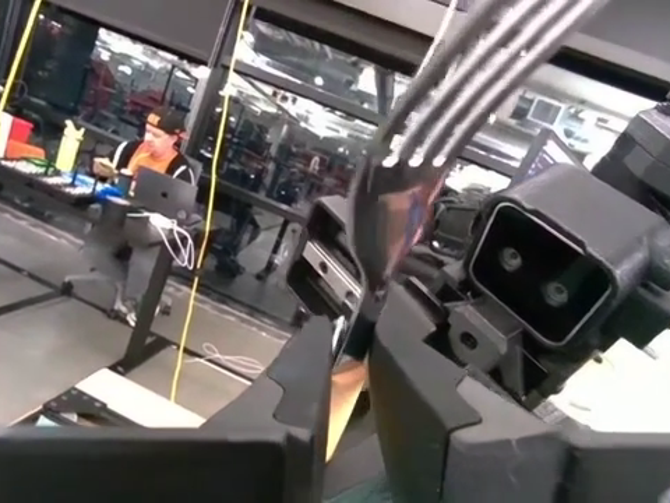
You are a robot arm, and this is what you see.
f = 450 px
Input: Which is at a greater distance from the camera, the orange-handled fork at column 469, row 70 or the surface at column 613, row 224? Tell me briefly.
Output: I think the surface at column 613, row 224.
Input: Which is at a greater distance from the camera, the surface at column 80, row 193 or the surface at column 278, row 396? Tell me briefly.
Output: The surface at column 80, row 193 is further away.
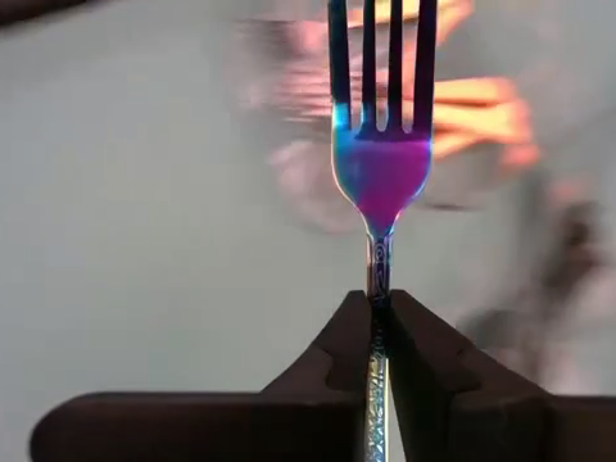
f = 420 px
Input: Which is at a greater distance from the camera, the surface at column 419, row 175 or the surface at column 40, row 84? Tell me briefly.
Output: I think the surface at column 40, row 84.
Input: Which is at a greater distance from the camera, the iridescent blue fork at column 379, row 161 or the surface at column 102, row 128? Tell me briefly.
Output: The surface at column 102, row 128 is further away.
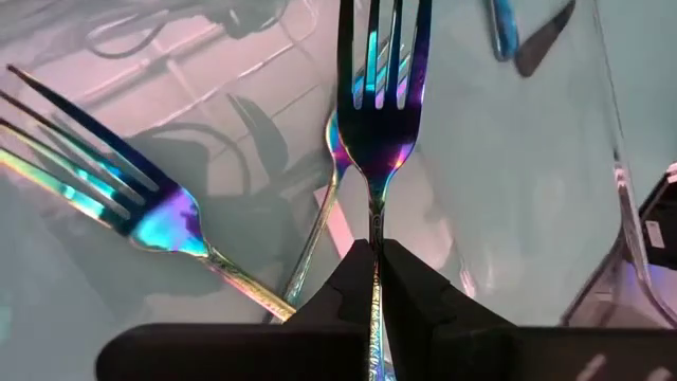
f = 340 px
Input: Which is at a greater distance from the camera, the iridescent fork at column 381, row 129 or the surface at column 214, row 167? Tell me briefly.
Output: I think the surface at column 214, row 167.
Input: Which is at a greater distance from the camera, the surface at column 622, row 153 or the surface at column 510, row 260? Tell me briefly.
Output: The surface at column 622, row 153 is further away.
